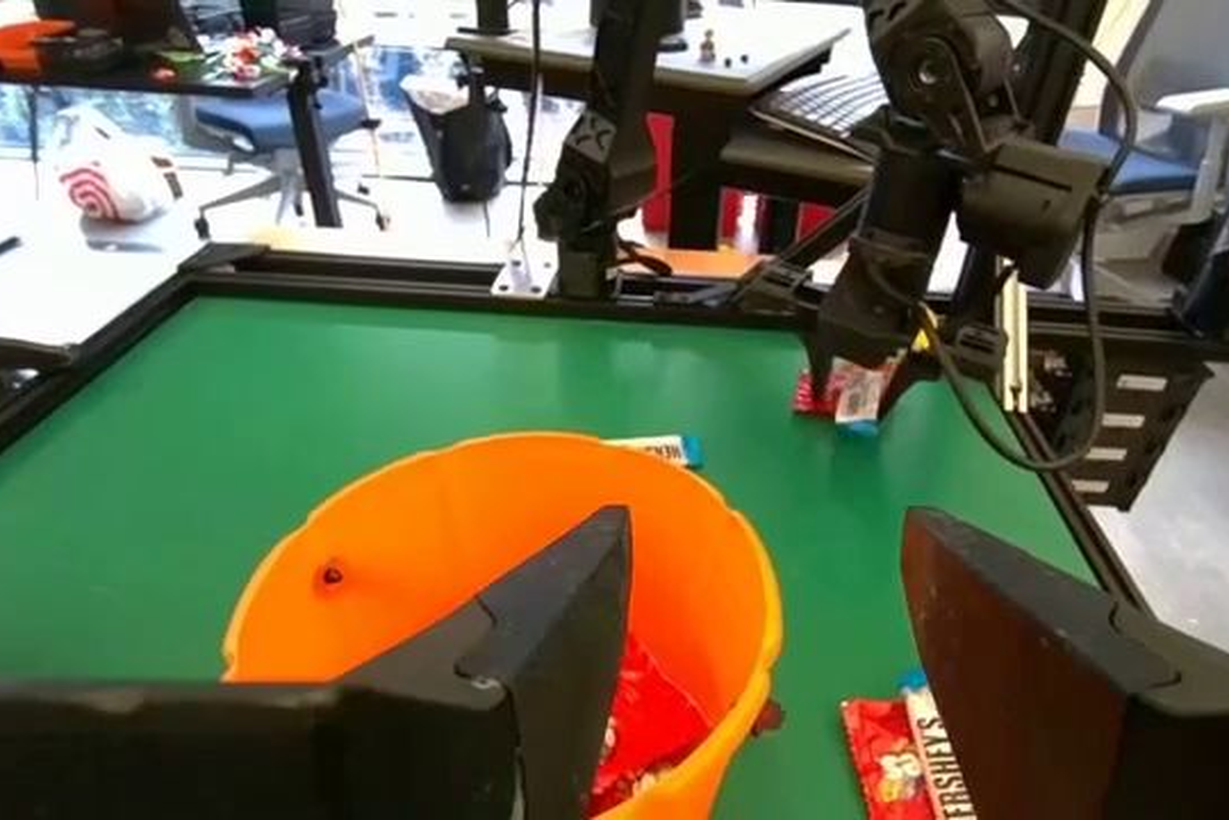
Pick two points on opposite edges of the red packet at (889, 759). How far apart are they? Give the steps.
True span: about 2.8 cm
Edge pixels: (857, 768), (915, 753)
Apparent span = sqrt((915 - 857)^2 + (768 - 753)^2) = 60 px
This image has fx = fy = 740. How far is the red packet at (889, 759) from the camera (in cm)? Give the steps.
Depth = focal length * true span / apparent span = 740 * 2.8 / 60 = 34.5 cm
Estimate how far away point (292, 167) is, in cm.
259.4
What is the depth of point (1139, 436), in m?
0.73
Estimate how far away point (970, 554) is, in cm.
8.5
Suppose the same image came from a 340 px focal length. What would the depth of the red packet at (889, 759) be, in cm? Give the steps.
Depth = focal length * true span / apparent span = 340 * 2.8 / 60 = 15.9 cm
